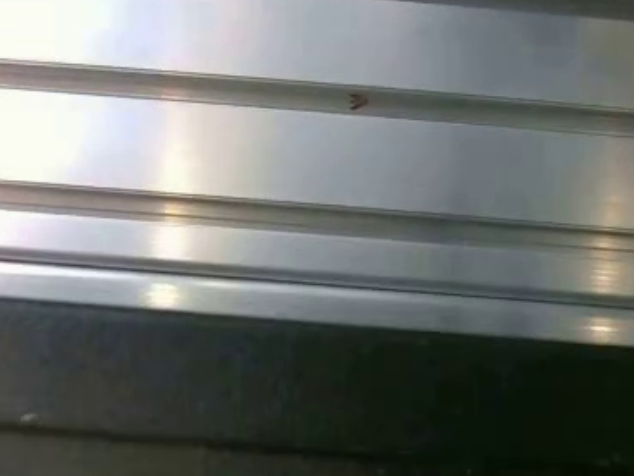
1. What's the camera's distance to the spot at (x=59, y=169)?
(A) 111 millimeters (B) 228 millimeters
(B) 228 millimeters
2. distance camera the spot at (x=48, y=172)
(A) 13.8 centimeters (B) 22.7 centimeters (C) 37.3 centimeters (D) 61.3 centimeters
(B) 22.7 centimeters
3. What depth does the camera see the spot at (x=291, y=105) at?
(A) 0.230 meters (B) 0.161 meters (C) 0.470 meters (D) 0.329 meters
(A) 0.230 meters
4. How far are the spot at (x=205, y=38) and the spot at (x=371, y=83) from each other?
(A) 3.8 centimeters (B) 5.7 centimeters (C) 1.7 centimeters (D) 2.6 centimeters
(B) 5.7 centimeters
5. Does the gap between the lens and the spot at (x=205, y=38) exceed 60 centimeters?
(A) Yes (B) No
(B) No
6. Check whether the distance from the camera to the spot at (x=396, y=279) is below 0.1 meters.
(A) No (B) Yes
(A) No
